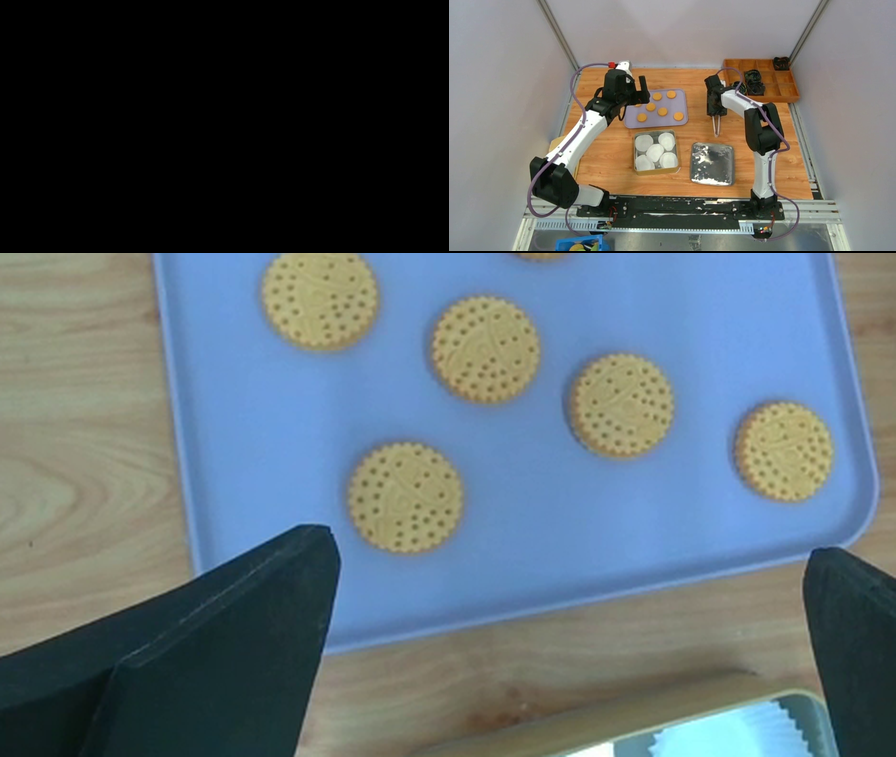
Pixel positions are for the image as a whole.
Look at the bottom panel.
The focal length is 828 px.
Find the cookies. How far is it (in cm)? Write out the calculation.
Pixel: (483, 349)
Endpoints: (430, 349), (539, 349)
Apparent span = 539 - 430 = 109 px
Actual span ≈ 4.8 cm
Depth = focal length · actual span / apparent span = 828 · 4.8 / 109 = 36.5 cm
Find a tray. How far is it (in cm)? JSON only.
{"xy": [243, 444], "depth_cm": 34.3}
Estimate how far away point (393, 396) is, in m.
0.359
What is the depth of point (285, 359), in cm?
35.1
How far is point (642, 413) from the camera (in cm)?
37.6
